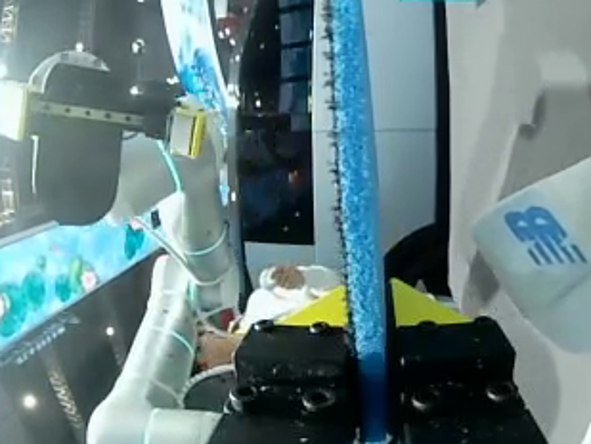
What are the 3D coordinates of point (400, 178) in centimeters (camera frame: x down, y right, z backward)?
(-26.7, 66.1, -249.3)

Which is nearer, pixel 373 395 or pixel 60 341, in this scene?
pixel 373 395

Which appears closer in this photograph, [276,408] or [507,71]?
[276,408]

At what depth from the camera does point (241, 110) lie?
2.709 meters

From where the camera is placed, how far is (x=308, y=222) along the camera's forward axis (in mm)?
2845

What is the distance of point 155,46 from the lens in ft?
20.708

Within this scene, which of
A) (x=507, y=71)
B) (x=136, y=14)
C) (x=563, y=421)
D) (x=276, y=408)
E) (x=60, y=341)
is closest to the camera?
(x=276, y=408)

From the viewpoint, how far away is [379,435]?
3.30 inches

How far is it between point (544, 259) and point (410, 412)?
0.062 metres

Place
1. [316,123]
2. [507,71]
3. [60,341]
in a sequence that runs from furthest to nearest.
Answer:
[60,341] > [316,123] > [507,71]

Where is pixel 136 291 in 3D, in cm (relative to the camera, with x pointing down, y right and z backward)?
(129.5, -276.5, -664.0)

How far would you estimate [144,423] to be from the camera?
1.424 feet

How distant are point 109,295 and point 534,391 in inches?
260.96

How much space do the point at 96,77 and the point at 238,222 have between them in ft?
8.760

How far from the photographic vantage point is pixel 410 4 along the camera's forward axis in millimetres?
2239

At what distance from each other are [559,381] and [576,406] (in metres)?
0.046

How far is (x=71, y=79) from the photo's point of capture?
247 millimetres

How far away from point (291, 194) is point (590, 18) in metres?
2.608

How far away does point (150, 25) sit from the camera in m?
6.178

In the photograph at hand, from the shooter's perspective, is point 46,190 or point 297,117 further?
point 297,117

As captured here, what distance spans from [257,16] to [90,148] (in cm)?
258.7

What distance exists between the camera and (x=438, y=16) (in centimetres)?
223.9

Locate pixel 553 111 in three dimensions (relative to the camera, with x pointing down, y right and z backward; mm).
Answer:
(-106, 265, -347)
